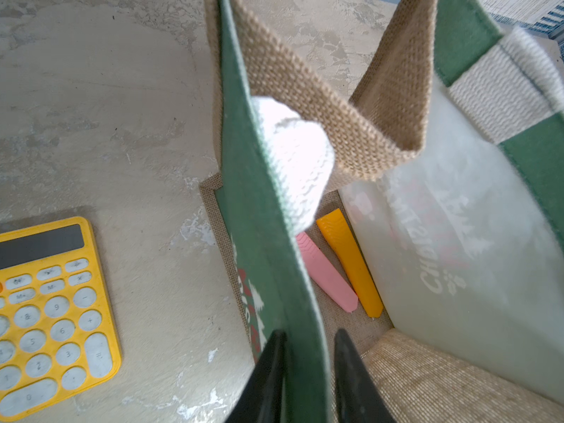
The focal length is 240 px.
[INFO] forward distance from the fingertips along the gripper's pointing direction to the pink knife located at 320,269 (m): 0.160
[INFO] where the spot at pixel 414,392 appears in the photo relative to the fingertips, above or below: below
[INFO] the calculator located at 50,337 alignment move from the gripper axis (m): left: 0.218, down: 0.094
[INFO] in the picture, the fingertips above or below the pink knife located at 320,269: below
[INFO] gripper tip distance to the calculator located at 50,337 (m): 0.247
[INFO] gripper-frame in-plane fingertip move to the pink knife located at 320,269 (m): right: 0.012, down: 0.105
